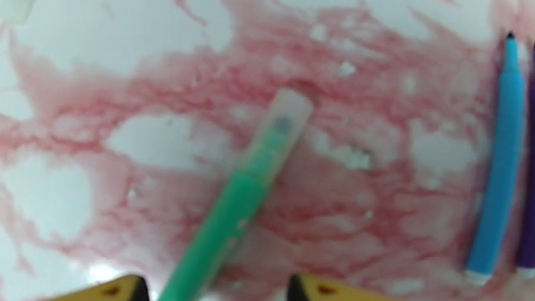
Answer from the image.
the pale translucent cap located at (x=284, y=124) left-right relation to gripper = right
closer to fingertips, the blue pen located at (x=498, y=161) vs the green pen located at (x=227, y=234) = green pen
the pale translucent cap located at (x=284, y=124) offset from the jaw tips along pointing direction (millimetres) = 61
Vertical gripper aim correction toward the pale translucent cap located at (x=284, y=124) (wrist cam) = up
